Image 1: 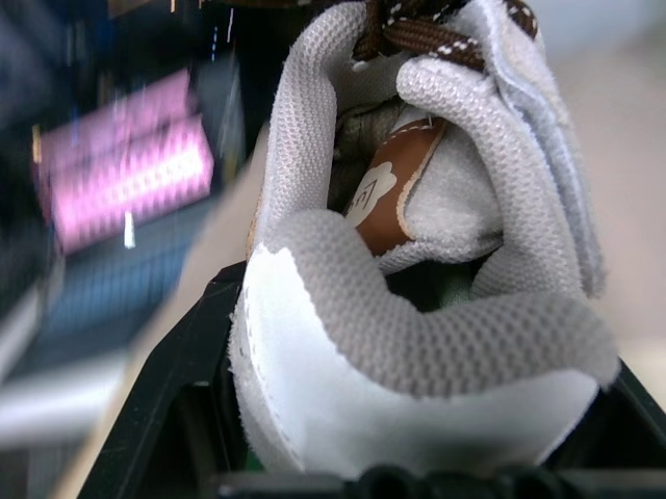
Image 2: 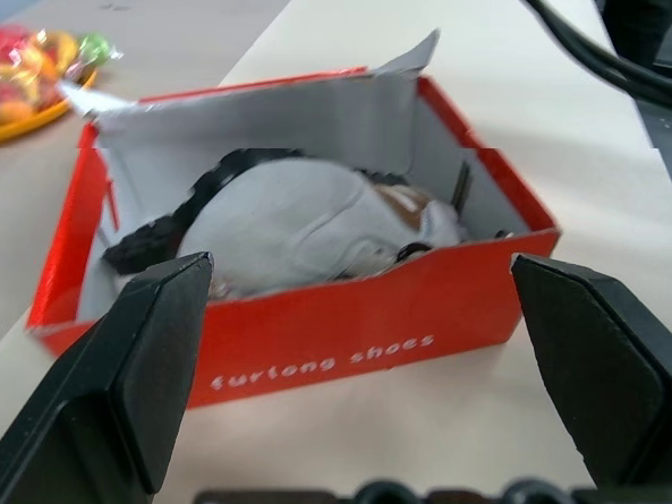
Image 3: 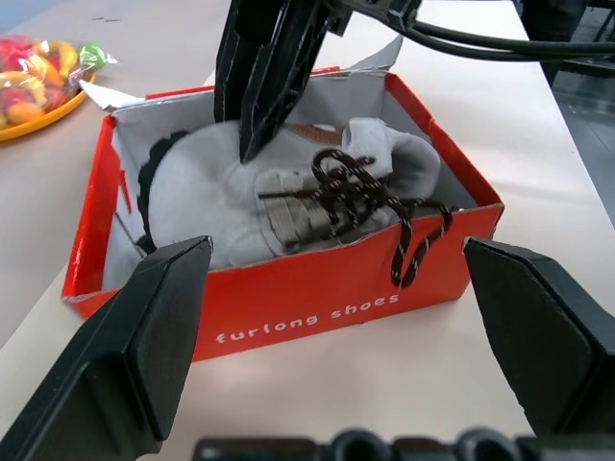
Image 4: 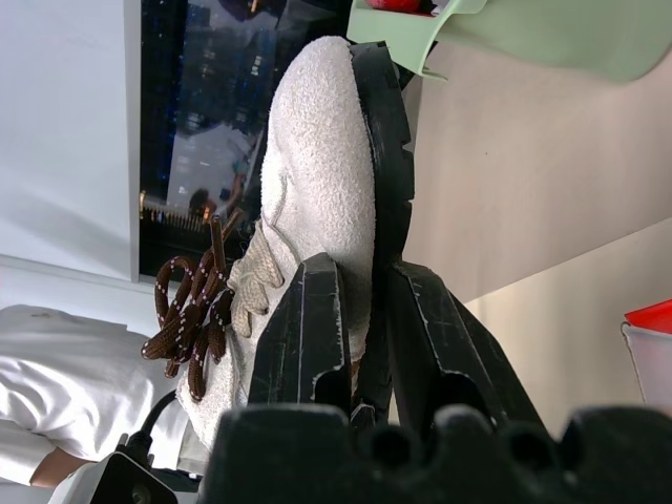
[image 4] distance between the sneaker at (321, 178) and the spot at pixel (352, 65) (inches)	1
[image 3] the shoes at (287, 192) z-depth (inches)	7
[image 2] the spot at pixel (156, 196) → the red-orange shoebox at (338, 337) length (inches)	6
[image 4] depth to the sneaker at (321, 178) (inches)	4
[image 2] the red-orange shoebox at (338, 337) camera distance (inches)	7
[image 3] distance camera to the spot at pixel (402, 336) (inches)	8
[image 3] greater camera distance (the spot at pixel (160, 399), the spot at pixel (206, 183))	spot at pixel (206, 183)
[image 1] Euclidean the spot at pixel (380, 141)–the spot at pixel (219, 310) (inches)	2
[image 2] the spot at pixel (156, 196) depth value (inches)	10
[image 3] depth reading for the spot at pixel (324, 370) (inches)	8
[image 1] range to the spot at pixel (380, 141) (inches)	4
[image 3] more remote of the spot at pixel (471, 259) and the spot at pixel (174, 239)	spot at pixel (174, 239)
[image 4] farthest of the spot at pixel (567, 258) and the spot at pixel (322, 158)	spot at pixel (567, 258)
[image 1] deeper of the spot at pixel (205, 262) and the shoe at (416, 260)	spot at pixel (205, 262)
